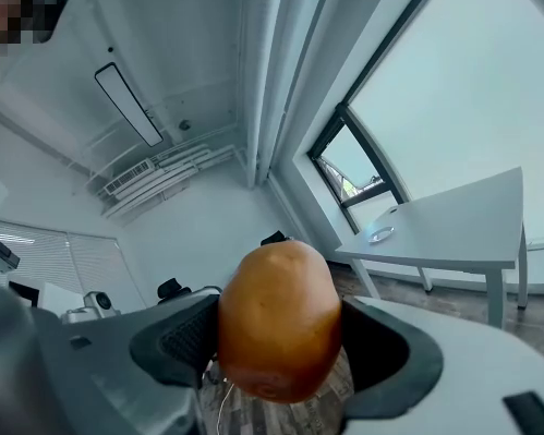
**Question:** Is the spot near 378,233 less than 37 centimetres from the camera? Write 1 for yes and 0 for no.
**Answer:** 0

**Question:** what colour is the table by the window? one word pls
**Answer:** White

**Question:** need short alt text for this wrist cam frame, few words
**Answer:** Gripper holding a round orange-brown object indoors

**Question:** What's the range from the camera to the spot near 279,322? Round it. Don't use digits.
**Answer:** seven centimetres

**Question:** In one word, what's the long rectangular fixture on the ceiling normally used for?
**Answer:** Lighting

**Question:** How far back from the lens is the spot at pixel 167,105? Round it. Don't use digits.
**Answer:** one hundred eighty-nine centimetres

